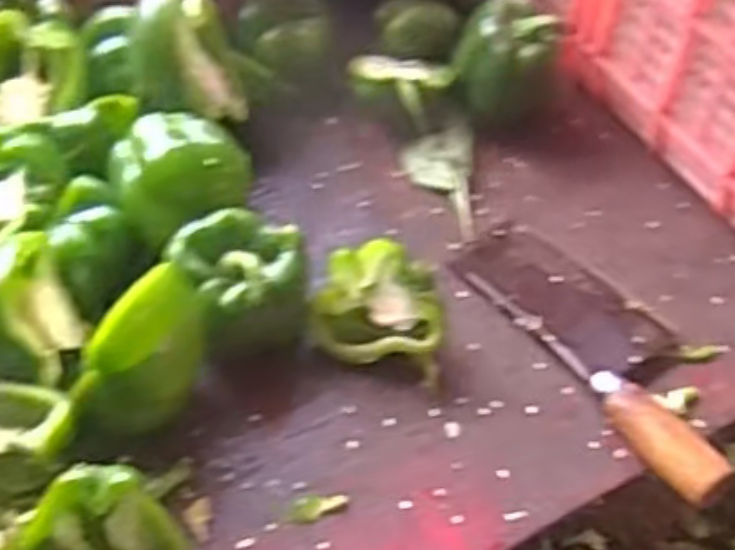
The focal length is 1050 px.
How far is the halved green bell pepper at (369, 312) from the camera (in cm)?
64.3
